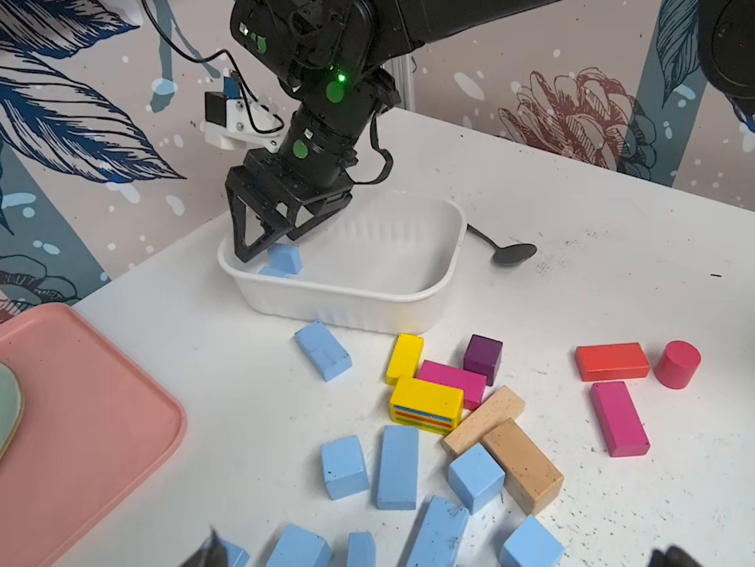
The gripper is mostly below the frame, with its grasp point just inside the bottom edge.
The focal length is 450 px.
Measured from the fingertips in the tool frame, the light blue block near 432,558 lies 0.2 cm to the left, 18.9 cm down and 13.9 cm forward.
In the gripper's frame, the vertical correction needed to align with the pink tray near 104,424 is 17.3 cm down.
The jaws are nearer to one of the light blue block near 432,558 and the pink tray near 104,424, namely the light blue block.
